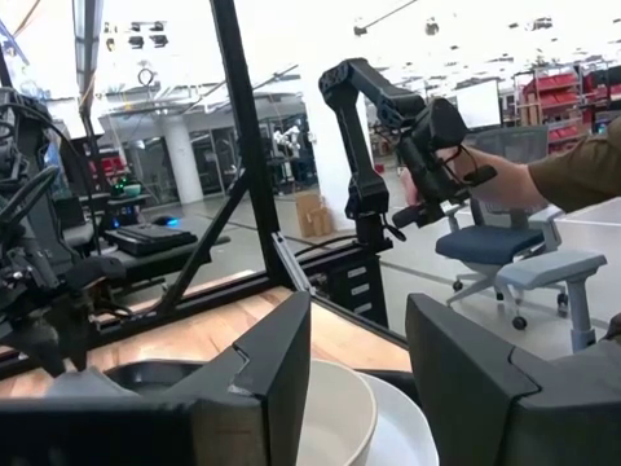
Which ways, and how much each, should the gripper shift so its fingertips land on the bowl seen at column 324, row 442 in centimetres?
0.8 left; 23.3 down; 18.0 forward
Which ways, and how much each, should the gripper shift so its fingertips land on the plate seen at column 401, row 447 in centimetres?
5.7 right; 22.8 down; 17.0 forward
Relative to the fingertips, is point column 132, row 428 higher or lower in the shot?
lower
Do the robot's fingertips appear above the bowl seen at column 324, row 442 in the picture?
yes
